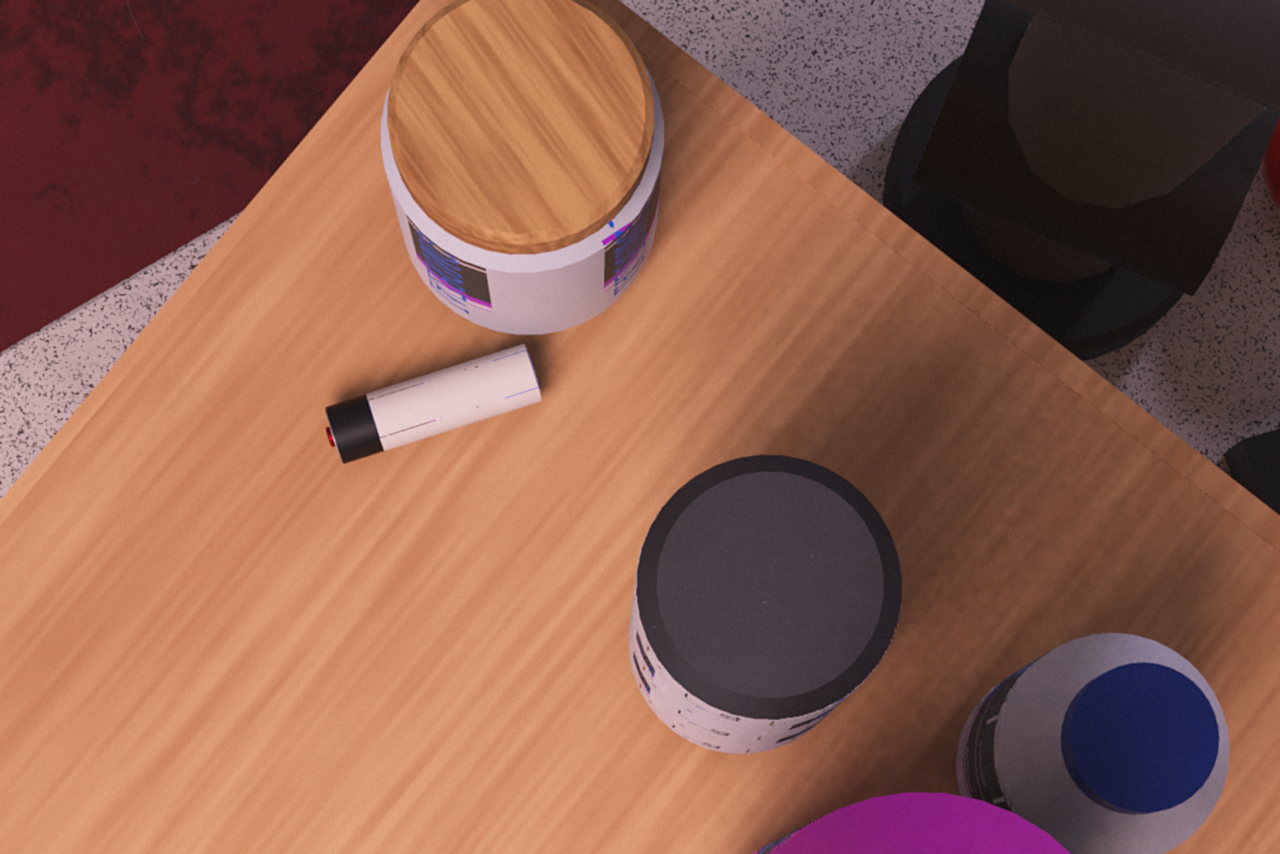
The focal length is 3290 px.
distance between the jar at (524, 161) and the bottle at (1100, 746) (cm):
17.1
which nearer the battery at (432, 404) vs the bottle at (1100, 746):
bottle
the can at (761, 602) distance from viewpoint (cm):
65.0
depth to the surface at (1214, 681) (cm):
78.3
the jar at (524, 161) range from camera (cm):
69.6
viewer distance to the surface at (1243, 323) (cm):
126.0
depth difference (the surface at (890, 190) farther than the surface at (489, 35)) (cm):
53.3
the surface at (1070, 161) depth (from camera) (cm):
102.2
